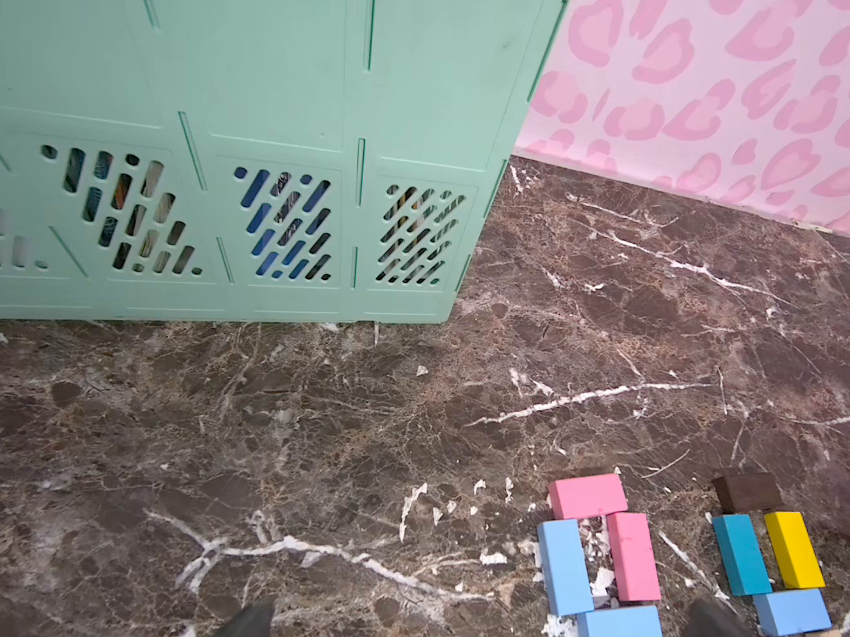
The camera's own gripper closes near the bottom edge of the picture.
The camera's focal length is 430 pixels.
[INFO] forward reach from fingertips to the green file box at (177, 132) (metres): 0.17
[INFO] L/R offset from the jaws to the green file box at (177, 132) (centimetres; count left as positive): 14
